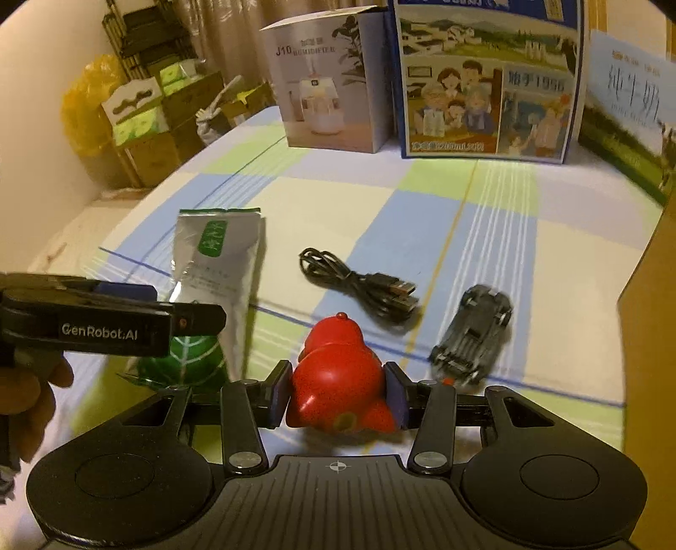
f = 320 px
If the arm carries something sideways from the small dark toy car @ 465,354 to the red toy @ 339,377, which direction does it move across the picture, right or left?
Left

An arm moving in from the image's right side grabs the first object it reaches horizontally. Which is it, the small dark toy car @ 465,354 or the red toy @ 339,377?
The small dark toy car

